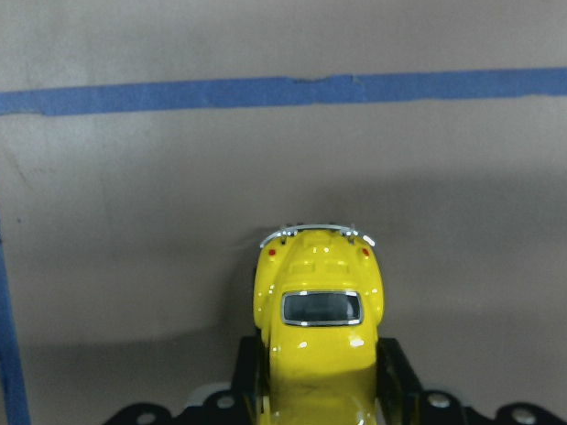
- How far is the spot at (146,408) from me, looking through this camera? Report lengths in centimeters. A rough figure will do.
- Looks like 10 cm.
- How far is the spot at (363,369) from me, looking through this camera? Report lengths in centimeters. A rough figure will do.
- Looks like 13 cm.
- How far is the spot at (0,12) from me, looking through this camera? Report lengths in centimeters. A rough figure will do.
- Looks like 15 cm.
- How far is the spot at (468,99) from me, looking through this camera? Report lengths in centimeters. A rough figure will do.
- Looks like 15 cm.
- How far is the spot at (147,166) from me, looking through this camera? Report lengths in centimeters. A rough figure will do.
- Looks like 16 cm.
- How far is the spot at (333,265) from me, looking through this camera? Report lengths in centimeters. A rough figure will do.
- Looks like 14 cm.
